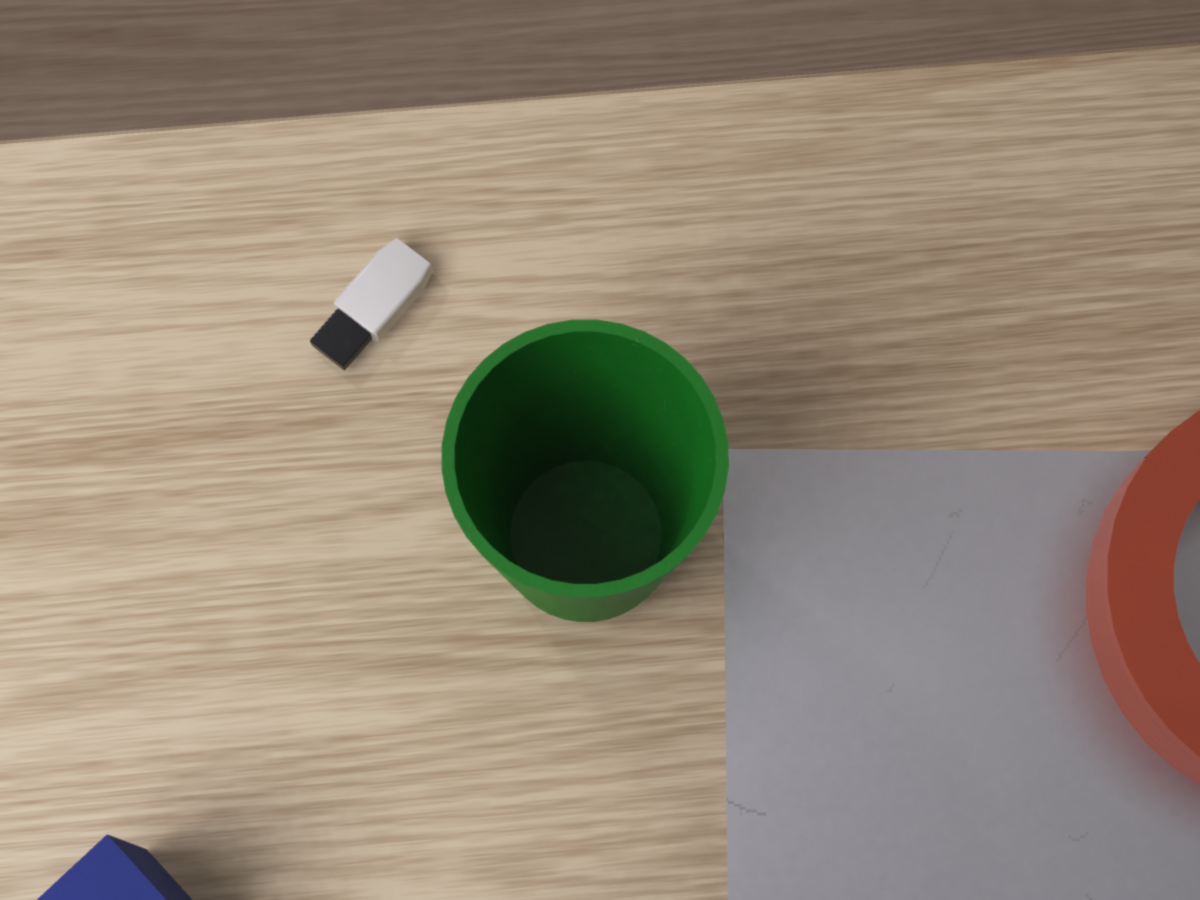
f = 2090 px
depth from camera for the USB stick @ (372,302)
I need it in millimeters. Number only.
568
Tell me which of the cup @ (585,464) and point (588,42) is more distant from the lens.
point (588,42)
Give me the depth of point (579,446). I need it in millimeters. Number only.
552
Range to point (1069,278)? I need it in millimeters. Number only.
580
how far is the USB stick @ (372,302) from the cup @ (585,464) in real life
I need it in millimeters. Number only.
73
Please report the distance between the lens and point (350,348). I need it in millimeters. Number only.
567
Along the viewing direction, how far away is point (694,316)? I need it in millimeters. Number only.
576
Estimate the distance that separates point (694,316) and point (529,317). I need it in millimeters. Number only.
45
